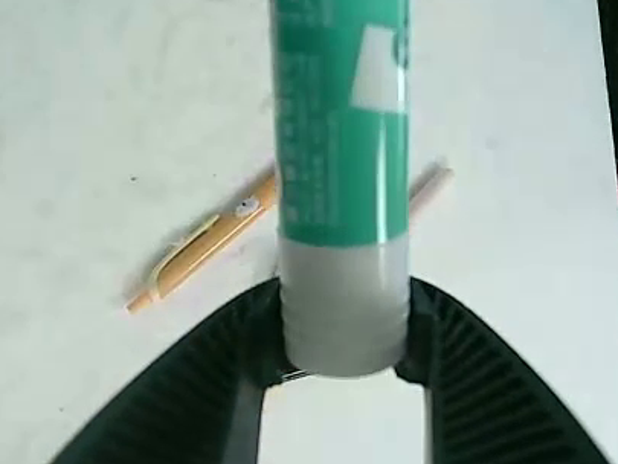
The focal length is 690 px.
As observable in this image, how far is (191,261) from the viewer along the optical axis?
1.106ft

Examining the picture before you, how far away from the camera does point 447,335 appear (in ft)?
0.368

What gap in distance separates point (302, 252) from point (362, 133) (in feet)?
0.075

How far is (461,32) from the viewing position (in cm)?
41.1

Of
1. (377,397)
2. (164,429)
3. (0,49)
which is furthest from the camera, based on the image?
(377,397)

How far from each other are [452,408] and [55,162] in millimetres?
241

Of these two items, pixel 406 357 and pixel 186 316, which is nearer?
pixel 406 357

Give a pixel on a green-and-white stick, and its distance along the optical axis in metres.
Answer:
[336, 109], 0.105 metres

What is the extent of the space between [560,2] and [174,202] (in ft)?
0.990

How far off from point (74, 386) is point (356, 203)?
0.817 feet

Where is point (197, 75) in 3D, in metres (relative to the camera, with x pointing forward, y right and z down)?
(0.322, -0.052, -0.073)

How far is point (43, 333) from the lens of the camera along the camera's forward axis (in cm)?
30.7

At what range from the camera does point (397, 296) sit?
4.68 inches

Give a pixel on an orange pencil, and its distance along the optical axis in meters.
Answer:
(197,248), 0.338 meters

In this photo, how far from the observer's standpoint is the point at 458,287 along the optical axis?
0.454 m

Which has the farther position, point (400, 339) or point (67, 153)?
point (67, 153)

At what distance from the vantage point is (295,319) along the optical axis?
121 mm

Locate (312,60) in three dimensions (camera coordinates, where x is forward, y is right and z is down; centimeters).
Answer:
(10.3, 0.0, -2.6)

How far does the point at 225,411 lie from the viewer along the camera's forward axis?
0.097 meters
